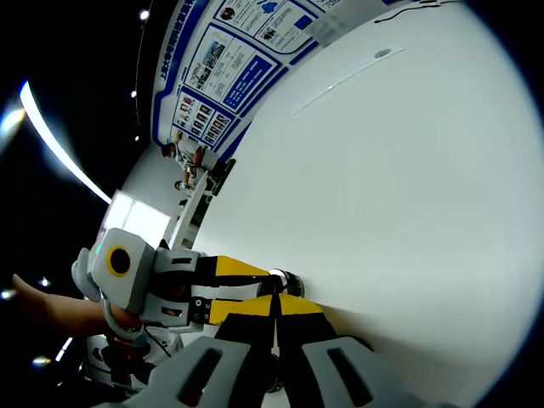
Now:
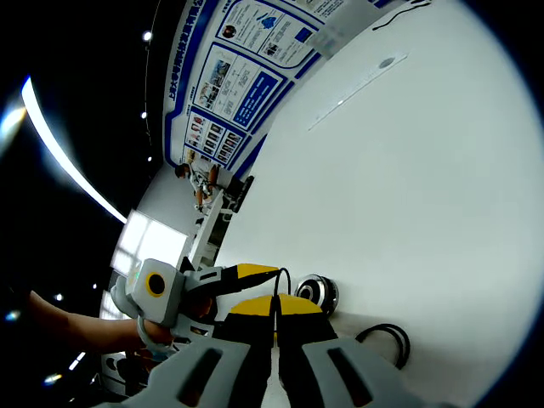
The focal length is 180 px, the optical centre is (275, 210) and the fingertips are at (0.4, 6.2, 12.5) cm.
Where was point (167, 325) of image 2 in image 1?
[135, 310]
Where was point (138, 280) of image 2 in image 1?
[98, 254]
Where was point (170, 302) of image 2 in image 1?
[136, 283]
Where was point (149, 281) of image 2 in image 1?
[111, 257]
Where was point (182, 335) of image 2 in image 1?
[152, 319]
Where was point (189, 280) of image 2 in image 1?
[159, 259]
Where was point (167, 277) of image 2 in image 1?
[133, 253]
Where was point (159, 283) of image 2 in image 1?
[123, 260]
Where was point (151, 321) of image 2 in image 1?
[116, 306]
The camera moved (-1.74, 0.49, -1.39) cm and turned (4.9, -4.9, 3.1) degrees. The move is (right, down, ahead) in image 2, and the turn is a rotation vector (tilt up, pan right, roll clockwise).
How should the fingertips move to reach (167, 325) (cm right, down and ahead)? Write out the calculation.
Same point in image 1: (135, 310)
Lens distortion: too large to triangulate
Depth ~ 14.3 cm
Right of the camera ~ -12.0 cm
Down from the camera ~ 12.8 cm
From the fingertips = (right, down, depth) - fingertips = (-12.0, 12.8, 14.3) - (0.4, 6.2, 12.5) = (-12.4, 6.6, 1.8) cm
Between the fingers? no
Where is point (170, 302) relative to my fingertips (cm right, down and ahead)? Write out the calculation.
Same point in image 1: (136, 283)
Lens distortion: too large to triangulate
Depth ~ 15.3 cm
Right of the camera ~ -11.4 cm
Down from the camera ~ 10.0 cm
From the fingertips = (right, down, depth) - fingertips = (-11.4, 10.0, 15.3) - (0.4, 6.2, 12.5) = (-11.8, 3.8, 2.8) cm
Between the fingers? no
